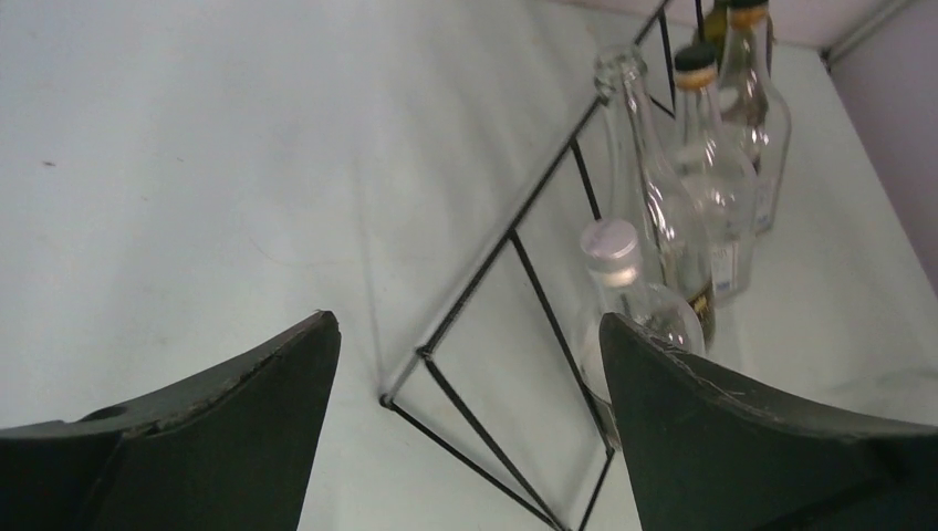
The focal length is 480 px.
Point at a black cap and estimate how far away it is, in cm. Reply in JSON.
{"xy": [695, 58], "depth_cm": 34.3}
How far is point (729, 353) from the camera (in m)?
0.52
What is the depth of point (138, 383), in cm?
35.7
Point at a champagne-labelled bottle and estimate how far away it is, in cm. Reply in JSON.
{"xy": [715, 168], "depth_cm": 39.7}
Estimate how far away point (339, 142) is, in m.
0.48
